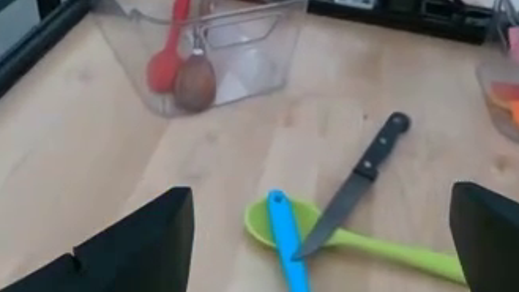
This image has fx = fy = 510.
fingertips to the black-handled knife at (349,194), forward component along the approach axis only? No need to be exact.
258 mm.
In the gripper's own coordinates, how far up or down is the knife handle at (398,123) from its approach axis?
Down 117 mm.
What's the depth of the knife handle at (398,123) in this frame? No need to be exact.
477 mm.
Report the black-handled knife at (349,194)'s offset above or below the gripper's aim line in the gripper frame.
Down 142 mm.
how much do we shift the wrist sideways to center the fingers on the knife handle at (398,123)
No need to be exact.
Right 107 mm.
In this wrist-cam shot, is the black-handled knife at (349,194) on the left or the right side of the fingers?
Right.
